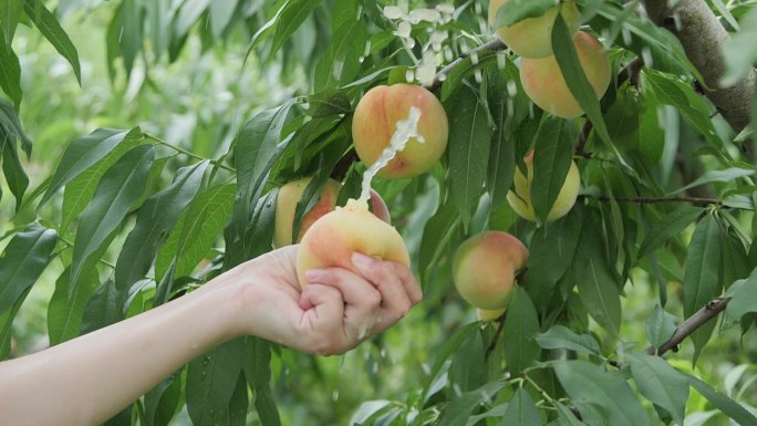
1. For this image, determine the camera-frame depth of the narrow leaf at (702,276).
Around 118.7 cm.
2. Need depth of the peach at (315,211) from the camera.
Around 112.6 cm.
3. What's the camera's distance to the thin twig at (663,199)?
Around 123.0 cm.
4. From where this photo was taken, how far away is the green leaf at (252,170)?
Around 108.1 cm.
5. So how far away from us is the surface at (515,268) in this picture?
Around 124.5 cm.
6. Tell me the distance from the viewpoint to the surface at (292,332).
Around 98.4 cm.
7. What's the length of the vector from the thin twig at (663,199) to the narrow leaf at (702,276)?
Around 7.3 cm.
